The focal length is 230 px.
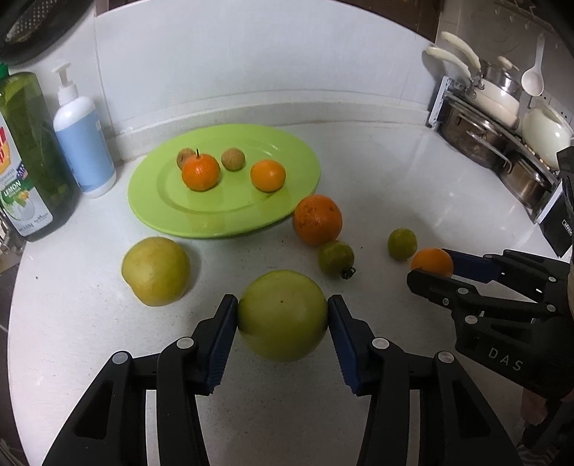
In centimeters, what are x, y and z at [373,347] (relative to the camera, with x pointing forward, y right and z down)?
(7.0, 3.1, 4.0)

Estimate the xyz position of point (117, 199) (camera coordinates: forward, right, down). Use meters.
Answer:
(0.224, -0.207, -0.044)

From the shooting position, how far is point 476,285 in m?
0.177

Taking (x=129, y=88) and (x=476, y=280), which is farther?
(x=129, y=88)

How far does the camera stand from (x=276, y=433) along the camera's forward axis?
3.94 inches

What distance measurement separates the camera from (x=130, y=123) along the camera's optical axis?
0.842 feet

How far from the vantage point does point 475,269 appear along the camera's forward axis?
0.128 m

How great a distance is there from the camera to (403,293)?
173 mm

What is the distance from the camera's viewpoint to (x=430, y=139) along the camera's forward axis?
0.441m

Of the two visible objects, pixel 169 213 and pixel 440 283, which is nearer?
pixel 440 283

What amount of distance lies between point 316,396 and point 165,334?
111 millimetres

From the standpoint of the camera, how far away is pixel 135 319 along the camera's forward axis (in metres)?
0.138

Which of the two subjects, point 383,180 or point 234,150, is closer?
point 234,150

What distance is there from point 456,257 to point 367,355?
0.430 ft

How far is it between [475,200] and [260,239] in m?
0.363

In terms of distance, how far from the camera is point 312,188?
22.1 cm

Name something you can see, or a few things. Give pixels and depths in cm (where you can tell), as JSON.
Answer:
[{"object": "big round green fruit", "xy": [282, 315], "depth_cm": 9.5}, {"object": "lime-green plate", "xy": [296, 197]}]
